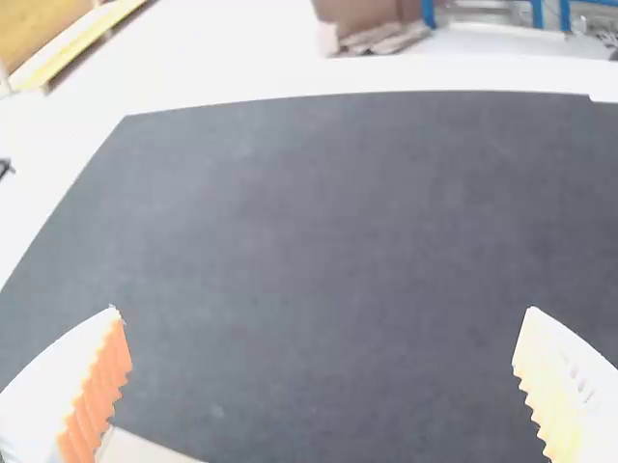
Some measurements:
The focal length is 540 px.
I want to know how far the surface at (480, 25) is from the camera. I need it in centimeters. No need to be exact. 317 centimeters.
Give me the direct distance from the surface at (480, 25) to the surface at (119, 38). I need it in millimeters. 3154 millimeters.
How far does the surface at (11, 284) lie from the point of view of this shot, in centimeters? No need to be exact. 73 centimeters.
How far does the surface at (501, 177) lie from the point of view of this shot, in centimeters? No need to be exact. 67 centimeters.
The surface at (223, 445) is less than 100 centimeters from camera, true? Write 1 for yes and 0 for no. 1
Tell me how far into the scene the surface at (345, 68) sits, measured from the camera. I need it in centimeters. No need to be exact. 101 centimeters.
